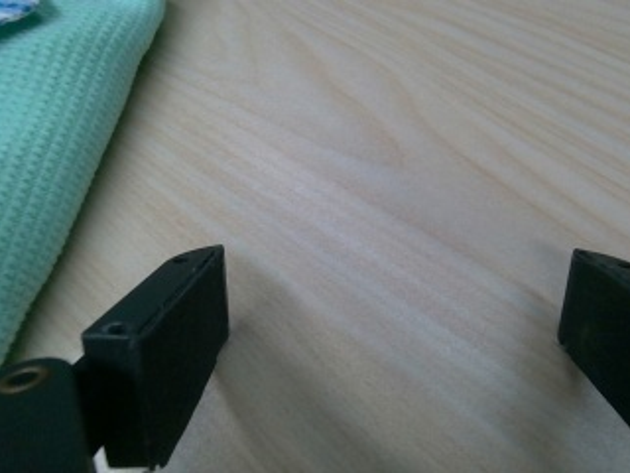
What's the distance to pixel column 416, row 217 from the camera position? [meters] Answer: About 0.116 meters.
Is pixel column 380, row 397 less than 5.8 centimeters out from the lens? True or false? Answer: false
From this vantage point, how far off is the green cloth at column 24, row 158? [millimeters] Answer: The camera is 114 millimeters from the green cloth at column 24, row 158.
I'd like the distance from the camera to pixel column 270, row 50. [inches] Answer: 5.9 inches or so.
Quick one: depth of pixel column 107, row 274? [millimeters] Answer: Close to 116 millimeters.
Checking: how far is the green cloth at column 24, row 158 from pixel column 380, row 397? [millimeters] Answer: My estimate is 106 millimeters.
